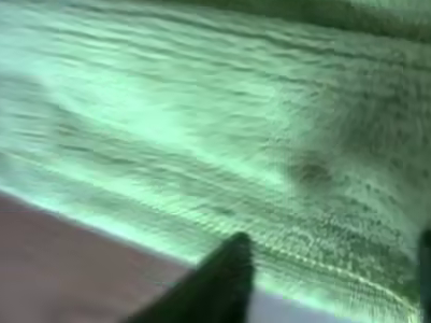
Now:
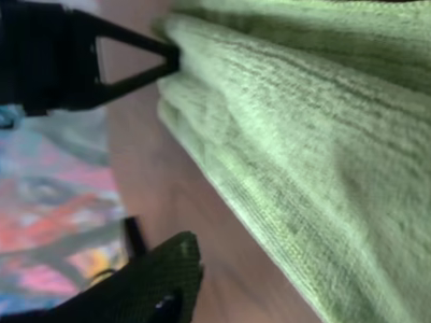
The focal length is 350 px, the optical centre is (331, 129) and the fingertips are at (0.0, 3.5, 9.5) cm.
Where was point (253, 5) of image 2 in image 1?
out of view
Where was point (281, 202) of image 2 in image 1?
[194, 189]
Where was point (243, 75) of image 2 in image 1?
[89, 46]
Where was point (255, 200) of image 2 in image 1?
[142, 202]
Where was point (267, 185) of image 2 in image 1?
[163, 177]
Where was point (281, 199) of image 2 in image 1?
[192, 185]
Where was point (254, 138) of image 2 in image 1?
[115, 127]
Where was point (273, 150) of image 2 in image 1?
[169, 133]
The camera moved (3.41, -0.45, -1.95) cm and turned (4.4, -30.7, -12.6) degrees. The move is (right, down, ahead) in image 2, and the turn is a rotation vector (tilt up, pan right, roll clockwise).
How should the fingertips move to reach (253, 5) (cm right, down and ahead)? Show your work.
Match in image 1: out of view, so can't triangulate
Depth by eye ~ 17.4 cm
Right of the camera = (x - centre x) * depth / focal length = (253 - 331) * 17.4 / 350 = -3.9 cm
Down from the camera = (y - centre y) * depth / focal length = (5 - 129) * 17.4 / 350 = -6.2 cm
Offset = (right, down, depth) - fingertips = (-3.9, -6.2, 17.4) - (0.0, 3.5, 9.5) = (-3.9, -9.7, 7.9) cm
Is that point where the fingertips would close? no
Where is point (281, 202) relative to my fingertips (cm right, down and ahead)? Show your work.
Match in image 1: (194, 189)
Lens distortion: small
With the camera's turn undone = (194, 189) rotated by (-4.4, 30.7, 12.6) degrees = (374, 203)
Shift in x = 374 - 281 = 93 px
Pixels from centre = 374 - 331 = 43 px
Depth = (focal length * move right - pixels from centre * move ahead) / shift = (350 * 3.41 - 43 * (-1.95)) / 93 = (1193.5 - (-83.85)) / 93 = 1277.35 / 93 = 13.7 cm
Right of the camera = (x - centre x) * depth / focal length = (281 - 331) * 13.7 / 350 = -2.0 cm
Down from the camera = (y - centre y) * depth / focal length = (202 - 129) * 13.7 / 350 = 2.9 cm
Offset = (right, down, depth) - fingertips = (-2.0, 2.9, 13.7) - (0.0, 3.5, 9.5) = (-2.0, -0.6, 4.2) cm
Is that point where the fingertips would close? no
